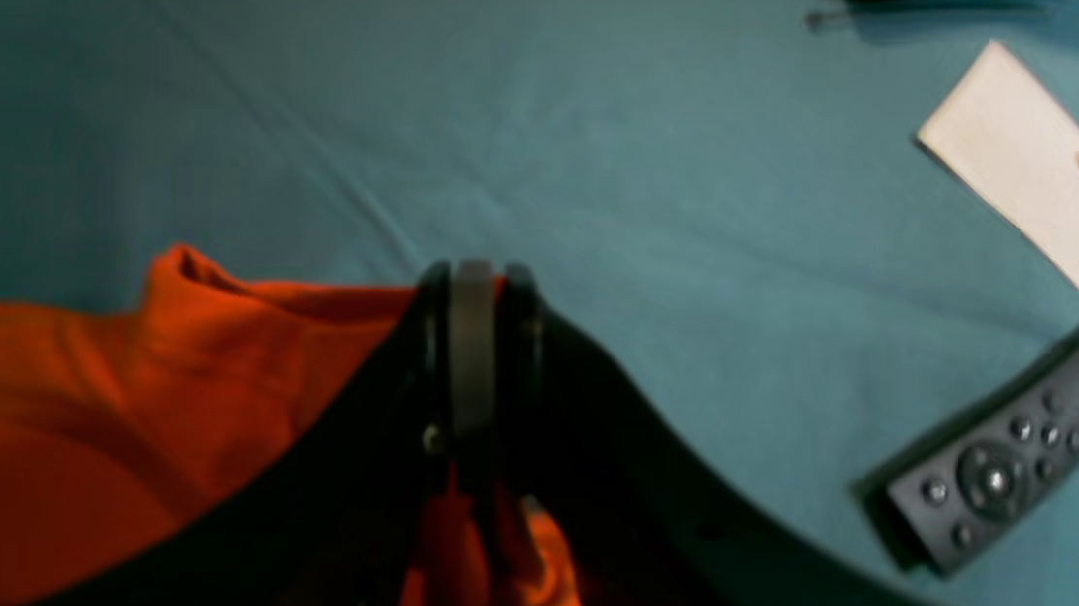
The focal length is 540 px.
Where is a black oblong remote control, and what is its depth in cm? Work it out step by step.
Position in the image: (964, 494)
Edge pixels: (997, 408), (1056, 488)
Span in pixels = √((1056 − 997)² + (488 − 408)²) = 99 px
Actual span ≈ 3.7 cm
Depth = focal length × actual span ÷ span in pixels = 540 × 3.7 ÷ 99 = 20.2 cm
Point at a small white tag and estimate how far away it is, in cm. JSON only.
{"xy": [999, 132], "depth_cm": 24.4}
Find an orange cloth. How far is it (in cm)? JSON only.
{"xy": [141, 416], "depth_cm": 16.9}
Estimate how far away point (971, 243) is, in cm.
23.3
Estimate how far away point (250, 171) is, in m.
0.22
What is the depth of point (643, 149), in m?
0.23
